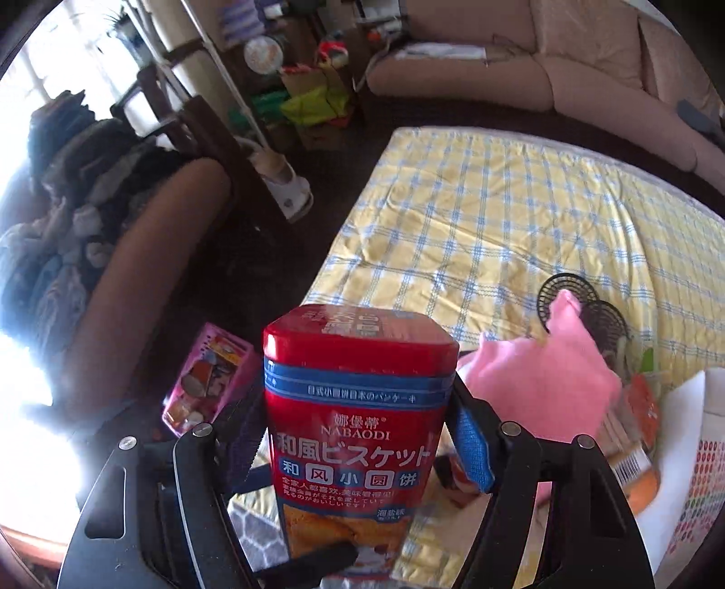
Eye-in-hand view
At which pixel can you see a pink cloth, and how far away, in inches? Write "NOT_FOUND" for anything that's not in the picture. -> [543, 385], 6 inches
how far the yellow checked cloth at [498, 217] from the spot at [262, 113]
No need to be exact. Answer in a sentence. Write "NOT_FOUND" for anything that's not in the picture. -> The distance from the yellow checked cloth at [498, 217] to the spot at [262, 113] is 53 inches.
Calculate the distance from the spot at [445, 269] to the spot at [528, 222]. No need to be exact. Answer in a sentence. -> The straight-line distance between the spot at [445, 269] and the spot at [528, 222] is 5 inches.
